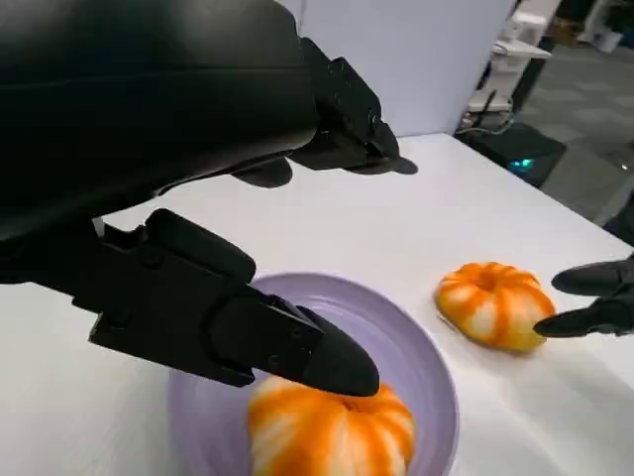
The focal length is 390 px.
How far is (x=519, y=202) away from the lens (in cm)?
54.6

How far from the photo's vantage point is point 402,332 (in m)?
0.318

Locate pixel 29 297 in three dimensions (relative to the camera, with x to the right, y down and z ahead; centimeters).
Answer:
(-23.1, 4.6, 30.4)

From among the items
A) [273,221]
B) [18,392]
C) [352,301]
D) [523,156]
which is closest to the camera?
[18,392]

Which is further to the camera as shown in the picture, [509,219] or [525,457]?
[509,219]

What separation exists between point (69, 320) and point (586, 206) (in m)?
2.084

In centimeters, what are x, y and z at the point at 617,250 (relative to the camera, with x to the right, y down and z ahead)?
(38.2, 1.4, 49.9)

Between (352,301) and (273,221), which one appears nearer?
(352,301)

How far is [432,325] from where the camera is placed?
1.153ft

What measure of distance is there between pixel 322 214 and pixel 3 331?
0.997 ft

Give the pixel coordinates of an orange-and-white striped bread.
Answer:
(332, 430)

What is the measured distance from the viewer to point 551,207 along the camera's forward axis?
551 millimetres

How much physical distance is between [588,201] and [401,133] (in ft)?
5.413

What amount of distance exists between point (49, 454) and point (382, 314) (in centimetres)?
24.4

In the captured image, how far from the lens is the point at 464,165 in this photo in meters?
0.607

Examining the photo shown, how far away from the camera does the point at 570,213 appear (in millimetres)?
549

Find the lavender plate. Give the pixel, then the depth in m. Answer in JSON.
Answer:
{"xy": [401, 332], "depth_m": 0.318}

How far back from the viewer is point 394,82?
56.5cm

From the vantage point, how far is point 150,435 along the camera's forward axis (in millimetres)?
244
